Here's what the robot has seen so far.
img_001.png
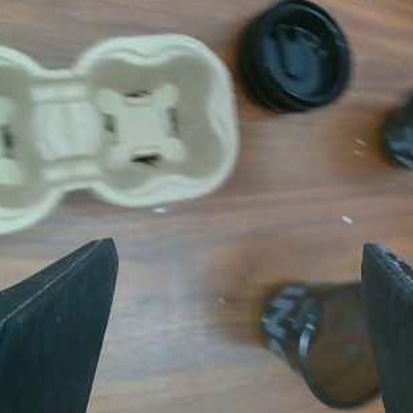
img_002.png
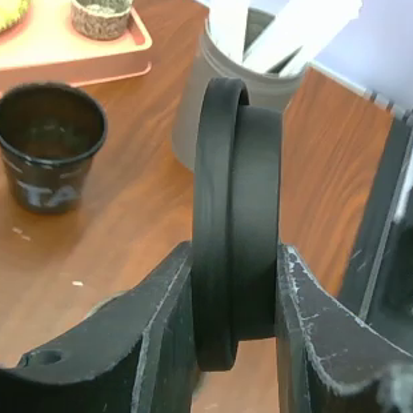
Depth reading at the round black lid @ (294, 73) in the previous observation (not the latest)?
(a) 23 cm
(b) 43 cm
b
